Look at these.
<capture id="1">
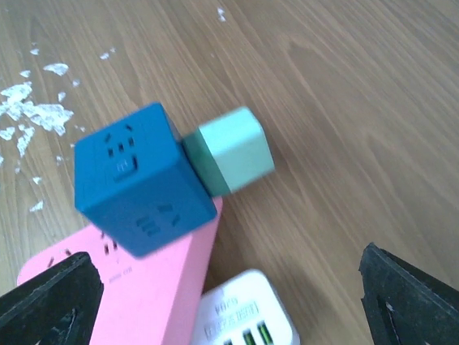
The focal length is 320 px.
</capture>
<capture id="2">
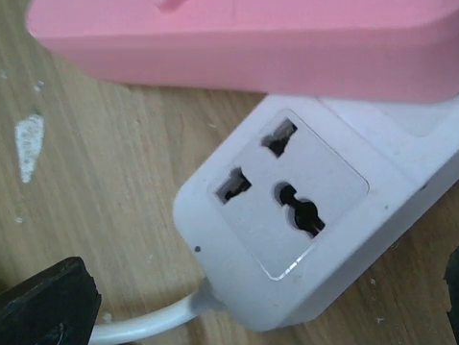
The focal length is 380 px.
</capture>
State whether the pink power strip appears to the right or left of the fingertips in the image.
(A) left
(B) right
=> (B)
